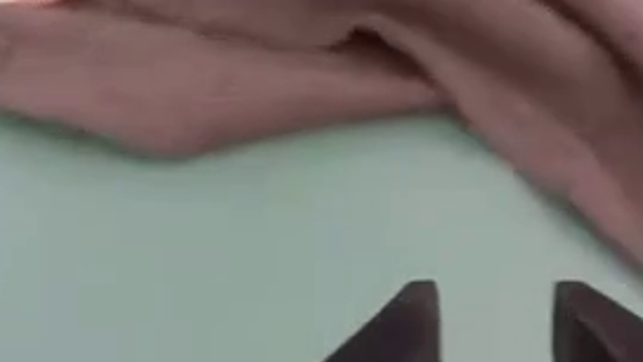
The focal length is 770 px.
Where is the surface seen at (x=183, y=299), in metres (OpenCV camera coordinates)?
(-0.038, 0.033, 0.222)

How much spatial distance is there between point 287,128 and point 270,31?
0.045m

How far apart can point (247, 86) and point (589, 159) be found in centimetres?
12.3

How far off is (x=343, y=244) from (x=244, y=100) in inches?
2.33

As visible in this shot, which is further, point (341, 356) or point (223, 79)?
point (223, 79)

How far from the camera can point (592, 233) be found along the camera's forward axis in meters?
0.259

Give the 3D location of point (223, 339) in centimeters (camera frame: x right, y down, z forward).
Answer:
(-2.6, 4.3, 21.4)

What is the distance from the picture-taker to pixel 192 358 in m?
0.209

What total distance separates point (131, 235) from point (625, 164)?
0.548 feet

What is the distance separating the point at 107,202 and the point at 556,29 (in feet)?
0.543

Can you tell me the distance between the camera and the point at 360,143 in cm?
27.8

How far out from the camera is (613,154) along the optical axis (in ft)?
0.866

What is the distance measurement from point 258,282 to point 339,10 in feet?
0.371

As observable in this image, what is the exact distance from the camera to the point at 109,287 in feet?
0.727

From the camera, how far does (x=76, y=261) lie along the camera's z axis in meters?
0.227

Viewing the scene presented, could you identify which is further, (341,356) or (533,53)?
(533,53)

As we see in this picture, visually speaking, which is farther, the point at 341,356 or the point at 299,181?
the point at 299,181

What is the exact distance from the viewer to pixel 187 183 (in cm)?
25.2

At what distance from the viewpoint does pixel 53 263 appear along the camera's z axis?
0.226m

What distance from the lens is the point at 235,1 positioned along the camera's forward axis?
292mm

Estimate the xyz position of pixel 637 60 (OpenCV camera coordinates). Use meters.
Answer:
(0.113, -0.043, 0.262)
